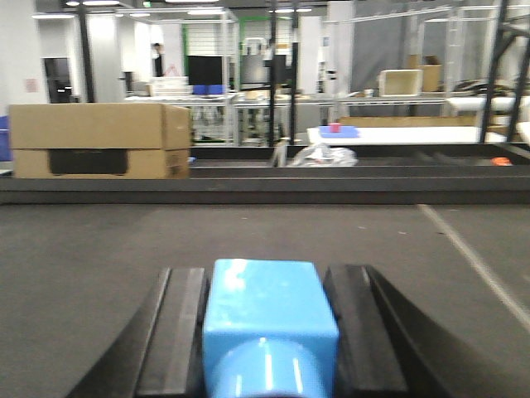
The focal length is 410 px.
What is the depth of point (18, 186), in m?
1.184
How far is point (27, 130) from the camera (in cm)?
117.0
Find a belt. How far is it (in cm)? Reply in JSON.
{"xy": [99, 249], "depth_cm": 90.4}
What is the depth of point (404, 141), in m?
2.115
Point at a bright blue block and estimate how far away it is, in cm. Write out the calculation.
Location: (269, 311)
Edges: (203, 328), (338, 328)
Span in the image = 338 − 203 = 135 px
Real span ≈ 2.7 cm
Distance = focal length × real span / span in the image = 410 × 2.7 / 135 = 8.2 cm
